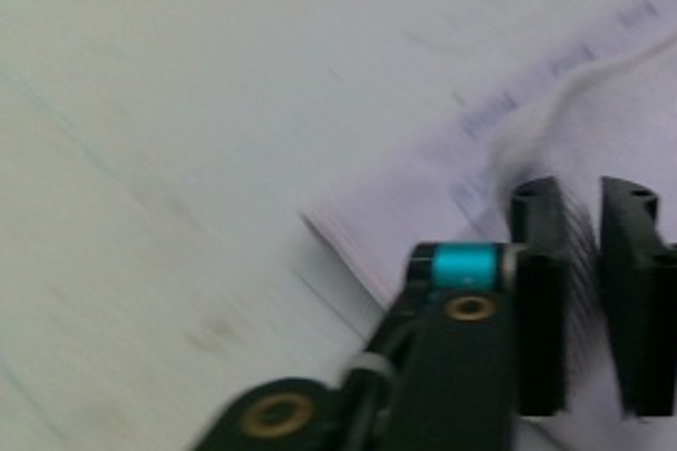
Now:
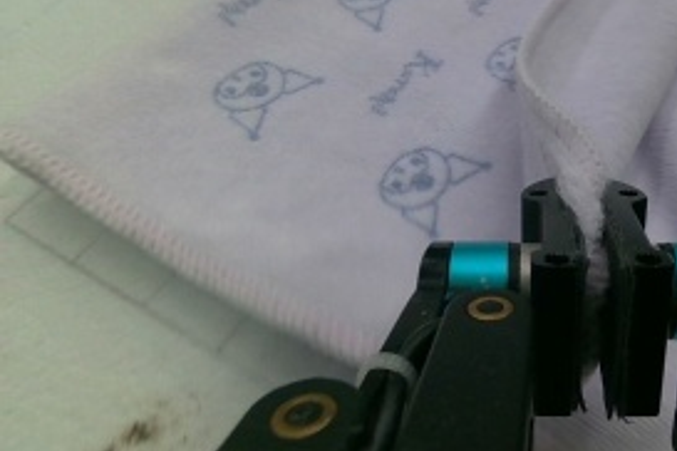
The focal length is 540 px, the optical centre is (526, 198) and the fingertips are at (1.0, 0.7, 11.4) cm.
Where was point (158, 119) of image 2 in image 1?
[412, 206]
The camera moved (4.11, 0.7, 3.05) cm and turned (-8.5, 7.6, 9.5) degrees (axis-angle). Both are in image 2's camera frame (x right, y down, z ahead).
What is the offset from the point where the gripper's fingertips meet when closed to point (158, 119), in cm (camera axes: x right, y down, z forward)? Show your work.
Match in image 1: (412, 206)
Lens distortion: small
Without the rotation = (412, 206) rotated by (8.5, -7.6, -9.5) degrees = (330, 150)
Shift in x = 330 - 158 = 172 px
Pixels from centre = 330 - 526 = -196 px
Depth = (focal length * move right - pixels from centre * move ahead) / shift = (540 * 4.11 - (-196) * 3.05) / 172 = (2219.4 - (-597.8)) / 172 = 2817.2 / 172 = 16.4 cm
Right of the camera = (x - centre x) * depth / focal length = (158 - 526) * 16.4 / 540 = -11.2 cm
Down from the camera = (y - centre y) * depth / focal length = (119 - 198) * 16.4 / 540 = -2.4 cm
From the fingertips = (right, down, depth) - fingertips = (-11.2, -2.4, 16.4) - (1.0, 0.7, 11.4) = (-12.2, -3.1, 5.0) cm
Is that point where the fingertips would close? no
